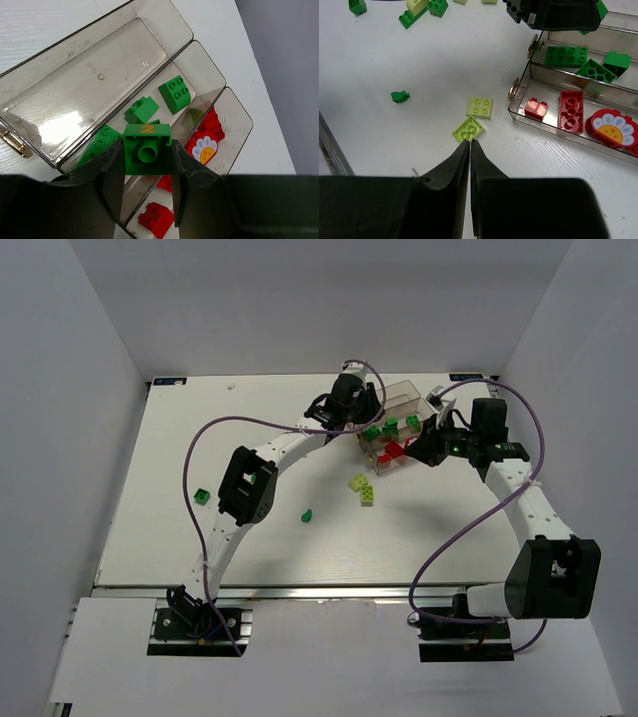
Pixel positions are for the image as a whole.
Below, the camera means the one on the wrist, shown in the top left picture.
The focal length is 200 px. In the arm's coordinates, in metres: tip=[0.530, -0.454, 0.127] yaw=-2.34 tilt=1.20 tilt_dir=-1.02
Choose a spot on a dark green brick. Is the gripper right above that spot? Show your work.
Dark green brick: pixel (148, 142)
Going straight down, the gripper lands at: (148, 143)
Gap right in the image: about -0.009 m
Gap up in the image: about -0.001 m
Image right, in the arm's axes = (cos(yaw), sin(yaw)) = (cos(-2.34), sin(-2.34)) = (-0.696, -0.718)
Image up, in the arm's axes = (-sin(yaw), cos(yaw)) = (0.718, -0.696)
Move = gap right * image right + gap up * image up = -0.009 * (-0.696, -0.718) + (-0.001) * (0.718, -0.696) = (0.006, 0.007) m
Target = tip + move = (0.530, -0.454) + (0.006, 0.007) = (0.536, -0.447) m
Distance to move = sqrt(0.006^2 + 0.007^2) = 0.009 m
Lined up (within 0.02 m)? 0.009 < 0.02, so yes
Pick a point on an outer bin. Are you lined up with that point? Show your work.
Outer bin: pixel (100, 64)
Going straight down, the gripper lands at: (148, 143)
Gap right in the image: about -0.017 m
Gap up in the image: about 0.108 m
Image right, in the arm's axes = (cos(yaw), sin(yaw)) = (cos(-2.34), sin(-2.34)) = (-0.696, -0.718)
Image up, in the arm's axes = (-sin(yaw), cos(yaw)) = (0.718, -0.696)
Move = gap right * image right + gap up * image up = -0.017 * (-0.696, -0.718) + 0.108 * (0.718, -0.696) = (0.089, -0.063) m
Target = tip + move = (0.530, -0.454) + (0.089, -0.063) = (0.619, -0.517) m
Distance to move = sqrt(0.089^2 + (-0.063)^2) = 0.109 m
Lined up (within 0.02 m)? 0.109 >= 0.02, so no
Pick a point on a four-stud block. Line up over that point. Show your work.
Four-stud block: pixel (174, 94)
Going straight down, the gripper lands at: (148, 143)
Gap right in the image: about 0.083 m
Gap up in the image: about 0.084 m
Image right, in the arm's axes = (cos(yaw), sin(yaw)) = (cos(-2.34), sin(-2.34)) = (-0.696, -0.718)
Image up, in the arm's axes = (-sin(yaw), cos(yaw)) = (0.718, -0.696)
Move = gap right * image right + gap up * image up = 0.083 * (-0.696, -0.718) + 0.084 * (0.718, -0.696) = (0.003, -0.118) m
Target = tip + move = (0.530, -0.454) + (0.003, -0.118) = (0.533, -0.572) m
Distance to move = sqrt(0.003^2 + (-0.118)^2) = 0.118 m
Already lined up (within 0.02 m)? 0.118 >= 0.02, so no
